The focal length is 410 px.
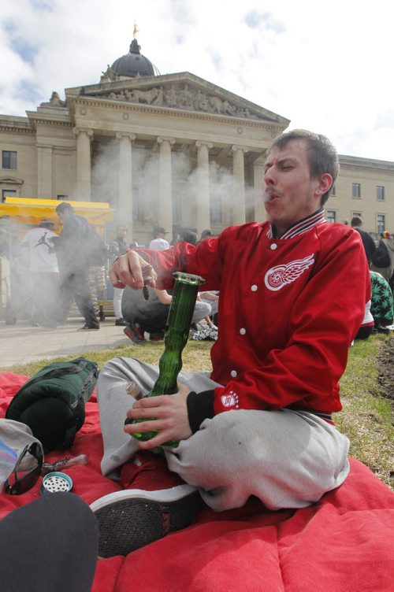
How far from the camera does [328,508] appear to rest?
136 centimetres

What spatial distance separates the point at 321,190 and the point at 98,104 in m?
29.6

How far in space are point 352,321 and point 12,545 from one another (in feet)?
3.52

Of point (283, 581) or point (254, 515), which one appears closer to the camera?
point (283, 581)

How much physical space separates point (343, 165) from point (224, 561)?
144 ft

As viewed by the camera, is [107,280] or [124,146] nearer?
[107,280]

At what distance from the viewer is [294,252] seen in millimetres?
1539

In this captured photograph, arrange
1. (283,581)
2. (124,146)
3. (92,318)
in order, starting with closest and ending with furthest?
(283,581)
(92,318)
(124,146)

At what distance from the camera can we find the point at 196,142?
98.8ft

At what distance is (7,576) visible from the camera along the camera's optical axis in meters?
0.53

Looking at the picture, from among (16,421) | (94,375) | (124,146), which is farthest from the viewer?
(124,146)

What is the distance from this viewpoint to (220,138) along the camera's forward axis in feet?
101

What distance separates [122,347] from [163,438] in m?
4.26

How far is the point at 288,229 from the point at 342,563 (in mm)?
1111

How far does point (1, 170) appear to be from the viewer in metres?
30.4

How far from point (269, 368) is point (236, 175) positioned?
3143 cm

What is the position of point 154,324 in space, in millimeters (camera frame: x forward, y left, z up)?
(5727, 599, -401)

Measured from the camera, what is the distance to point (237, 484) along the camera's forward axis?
119 cm

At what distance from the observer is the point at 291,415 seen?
1.31 metres

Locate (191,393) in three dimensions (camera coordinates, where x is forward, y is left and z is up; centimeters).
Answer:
(128, 2, -30)

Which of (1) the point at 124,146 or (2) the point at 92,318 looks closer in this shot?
(2) the point at 92,318

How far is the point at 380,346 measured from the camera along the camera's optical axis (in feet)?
17.3

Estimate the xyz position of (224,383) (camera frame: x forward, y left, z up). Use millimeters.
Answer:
(1674, -114, -358)
